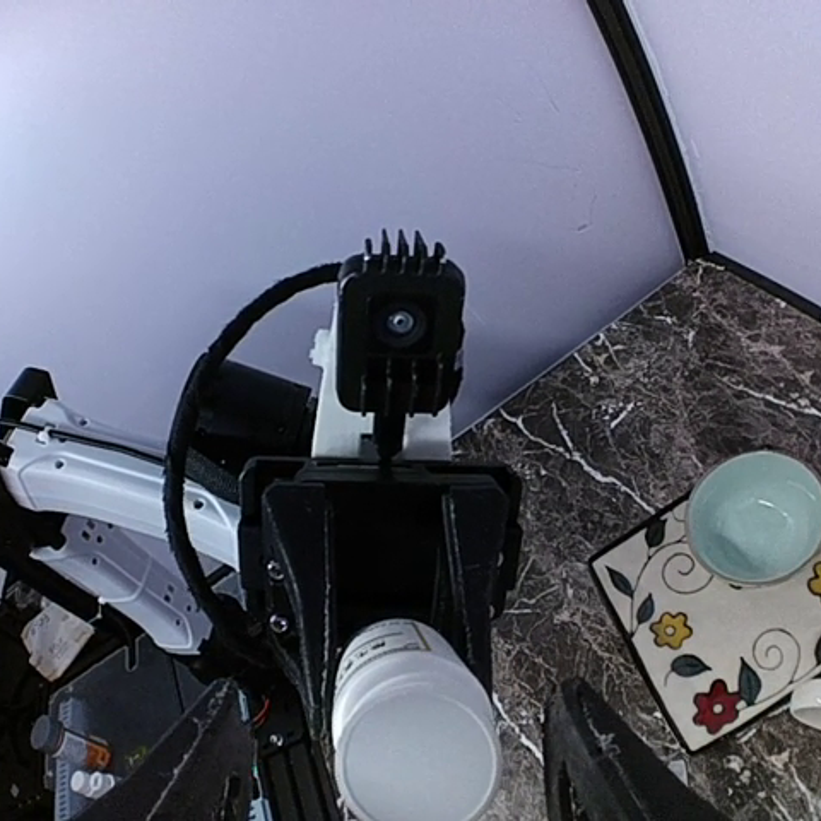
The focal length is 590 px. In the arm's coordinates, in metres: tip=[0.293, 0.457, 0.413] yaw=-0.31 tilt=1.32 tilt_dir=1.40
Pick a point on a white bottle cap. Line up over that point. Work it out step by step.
White bottle cap: pixel (414, 722)
Spot straight below the gripper: (398, 708)
Error right in the picture ≈ 0.004 m
Error up in the picture ≈ -0.004 m
Picture right, in the arm's axes = (cos(yaw), sin(yaw)) = (cos(-0.31), sin(-0.31)) = (0.952, -0.305)
Picture up, in the arm's axes = (-sin(yaw), cos(yaw)) = (0.305, 0.952)
Move = error right × picture right + error up × picture up = 0.004 × (0.952, -0.305) + (-0.004) × (0.305, 0.952) = (0.003, -0.005) m
New position = tip + move = (0.293, 0.457) + (0.003, -0.005) = (0.296, 0.452) m
Length of the move = √(0.003² + (-0.005)²) = 0.006 m
Lined up to begin with (within 0.02 m)? 0.006 < 0.02, so yes
